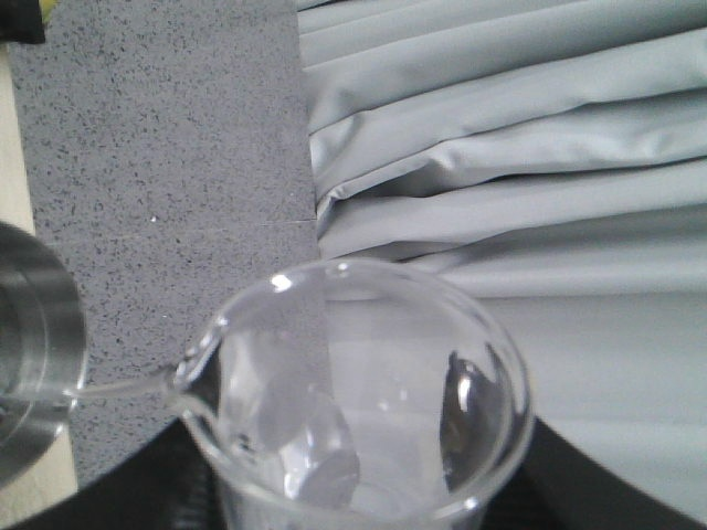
Please report the distance between the lens and the surface at (x=340, y=392). Answer in centimetres.
Answer:
14
Estimate depth: the surface at (x=685, y=488). Answer in centimetres.
Answer:
46
how far the surface at (x=271, y=124) from the surface at (x=186, y=325)
Answer in centimetres.
Answer:
20
Which is further off, the surface at (x=186, y=325) or the surface at (x=271, y=124)?
Answer:
surface at (x=271, y=124)
Estimate how far from the lens the surface at (x=71, y=380) is. Answer in centimetres.
Answer:
11
Which is farther away in this picture, the surface at (x=238, y=367) or the surface at (x=304, y=43)?
Answer:
surface at (x=304, y=43)
Measure the straight-line distance from the surface at (x=238, y=367) to the surface at (x=71, y=380). Answer in centimetres.
Answer:
3
